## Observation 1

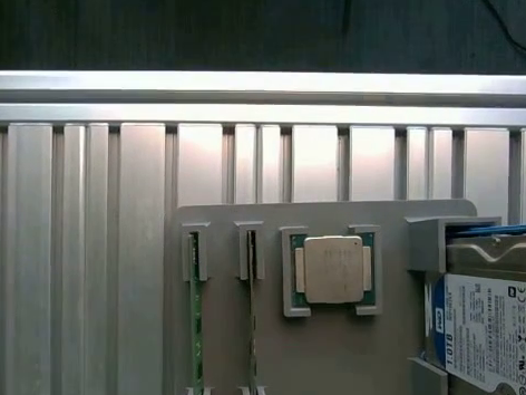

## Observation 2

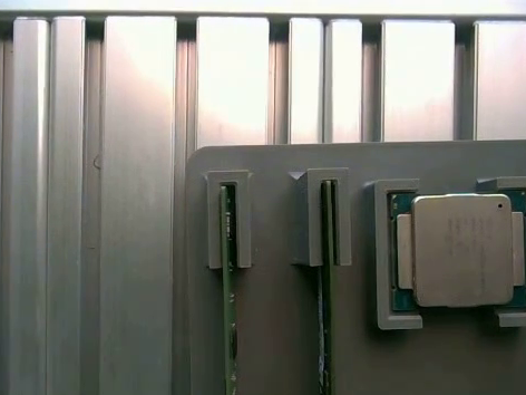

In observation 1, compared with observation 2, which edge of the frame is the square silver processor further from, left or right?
right

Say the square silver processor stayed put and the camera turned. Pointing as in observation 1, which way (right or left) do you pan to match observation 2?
left

